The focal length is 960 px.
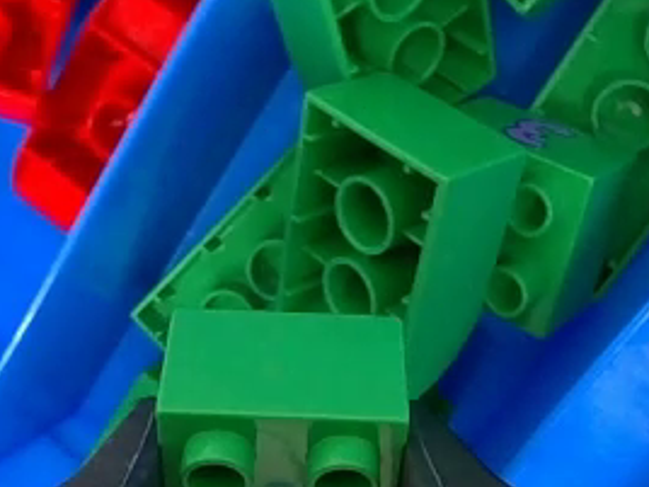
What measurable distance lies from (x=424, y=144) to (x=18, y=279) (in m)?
0.126

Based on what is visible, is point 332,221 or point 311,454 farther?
point 332,221

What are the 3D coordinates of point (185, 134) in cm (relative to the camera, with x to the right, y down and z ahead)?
(-2.5, -2.0, 17.3)

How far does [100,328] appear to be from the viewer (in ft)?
0.666

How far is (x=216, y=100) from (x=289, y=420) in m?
0.077

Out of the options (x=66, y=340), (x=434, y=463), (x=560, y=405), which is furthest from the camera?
(x=66, y=340)

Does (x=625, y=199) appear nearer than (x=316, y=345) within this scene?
No

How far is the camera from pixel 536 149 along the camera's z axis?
0.160 m

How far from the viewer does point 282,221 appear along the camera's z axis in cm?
19.8

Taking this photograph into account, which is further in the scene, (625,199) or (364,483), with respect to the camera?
(625,199)

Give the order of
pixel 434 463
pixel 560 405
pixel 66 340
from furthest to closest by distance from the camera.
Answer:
pixel 66 340, pixel 560 405, pixel 434 463

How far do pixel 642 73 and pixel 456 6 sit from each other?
1.48 inches

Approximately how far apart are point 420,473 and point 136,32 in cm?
11.7

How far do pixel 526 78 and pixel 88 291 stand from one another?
9.4 centimetres

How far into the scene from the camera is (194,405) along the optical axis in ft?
0.386

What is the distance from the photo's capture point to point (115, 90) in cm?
19.2

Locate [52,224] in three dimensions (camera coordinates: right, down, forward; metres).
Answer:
(-0.065, -0.005, 0.225)

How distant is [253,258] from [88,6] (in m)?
0.065

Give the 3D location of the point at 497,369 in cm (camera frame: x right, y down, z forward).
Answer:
(3.6, 2.6, 19.8)

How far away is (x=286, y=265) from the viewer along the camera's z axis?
17.2 centimetres

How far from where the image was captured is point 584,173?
15.4 centimetres

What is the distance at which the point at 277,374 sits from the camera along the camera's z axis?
121 mm

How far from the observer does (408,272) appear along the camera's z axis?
0.159m
